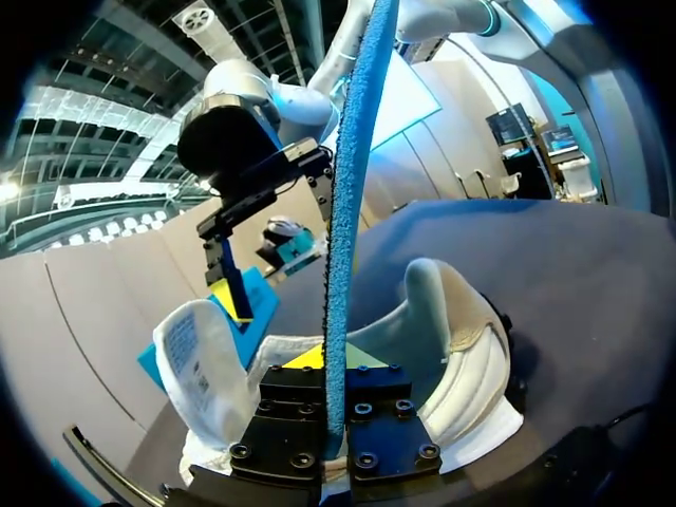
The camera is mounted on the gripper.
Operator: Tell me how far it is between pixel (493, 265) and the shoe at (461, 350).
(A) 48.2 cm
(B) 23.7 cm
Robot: (B)
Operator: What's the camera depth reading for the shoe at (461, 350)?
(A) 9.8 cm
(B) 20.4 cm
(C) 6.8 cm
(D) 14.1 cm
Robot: (C)
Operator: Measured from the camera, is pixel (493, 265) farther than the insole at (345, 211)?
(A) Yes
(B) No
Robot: (A)
